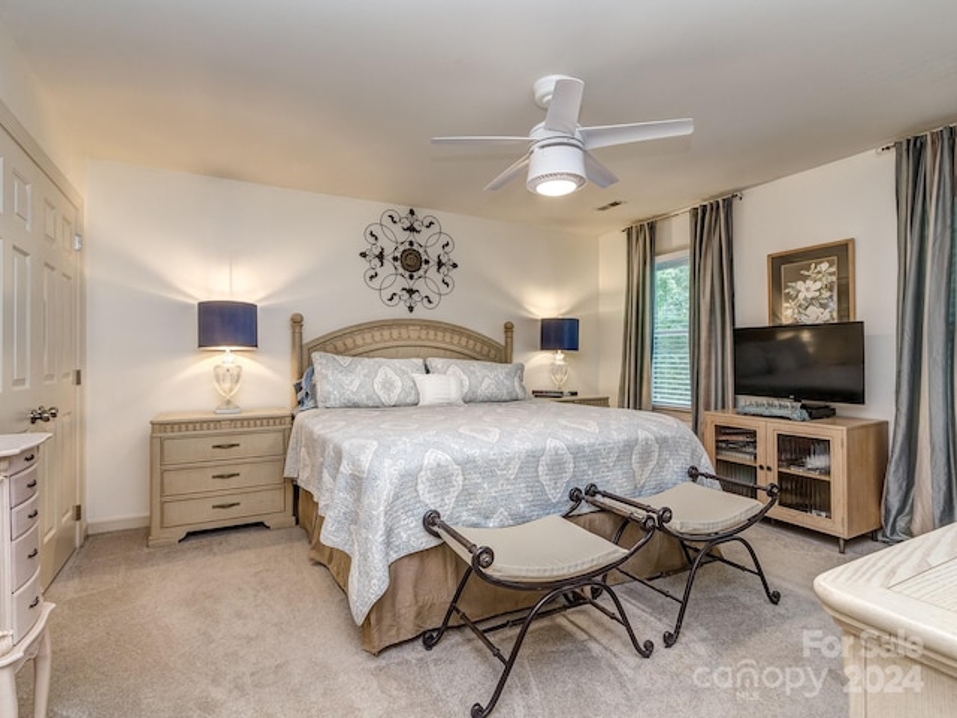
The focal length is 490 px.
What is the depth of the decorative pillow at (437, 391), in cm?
387.7
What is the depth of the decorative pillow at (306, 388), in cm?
380.3
